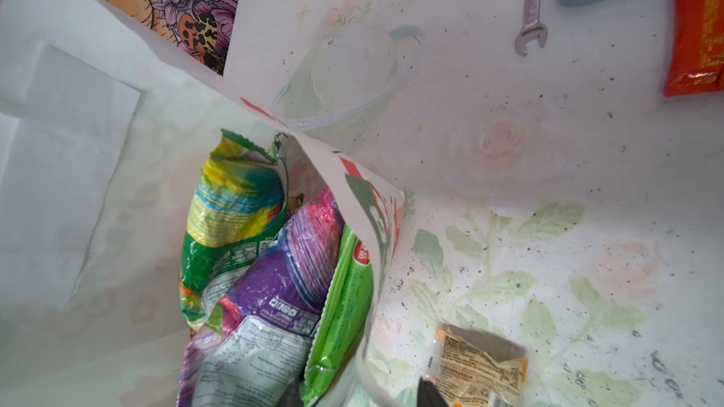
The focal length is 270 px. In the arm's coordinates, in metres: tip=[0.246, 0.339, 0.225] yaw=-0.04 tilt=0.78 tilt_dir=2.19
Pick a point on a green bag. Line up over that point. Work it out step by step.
Green bag: at (343, 296)
Where the gripper would land: (464, 318)
Error right in the image: about -0.020 m
Error up in the image: about 0.030 m
Image right, in the arm's axes = (cos(yaw), sin(yaw)) = (cos(-0.04), sin(-0.04)) = (0.999, -0.040)
Image up, in the arm's axes = (-sin(yaw), cos(yaw)) = (0.040, 0.999)
Move = error right * image right + error up * image up = -0.020 * (0.999, -0.040) + 0.030 * (0.040, 0.999) = (-0.019, 0.031) m
Goal = tip + move = (0.246, 0.339) + (-0.019, 0.031) = (0.227, 0.370) m
Distance to move = sqrt((-0.019)^2 + 0.031^2) = 0.036 m
Already lined up (within 0.02 m)? 0.036 >= 0.02, so no
